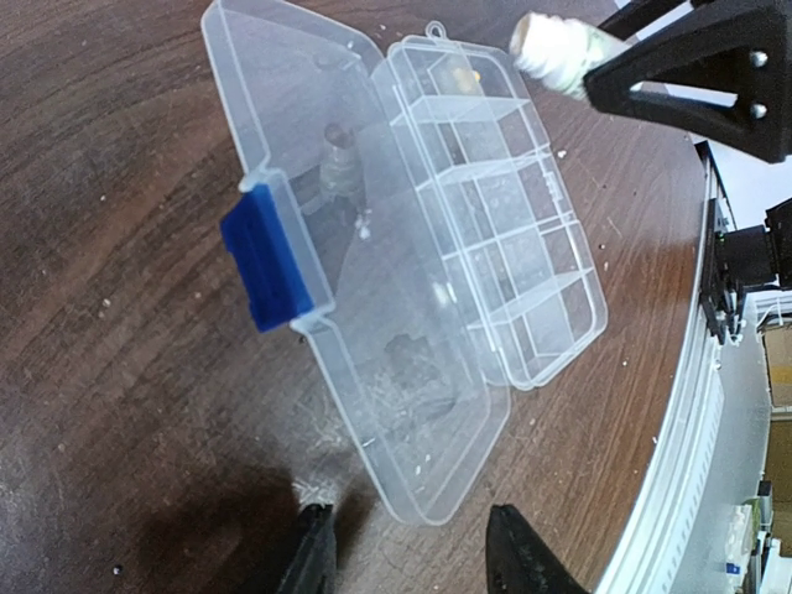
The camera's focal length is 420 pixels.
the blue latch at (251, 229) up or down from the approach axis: Up.
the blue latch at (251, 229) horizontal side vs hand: Left.
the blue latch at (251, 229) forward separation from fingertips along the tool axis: 0.3 inches.
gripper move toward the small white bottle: Right by 1.9 inches / up by 4.7 inches / forward by 3.3 inches.
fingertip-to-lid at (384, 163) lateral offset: Left by 0.3 inches.
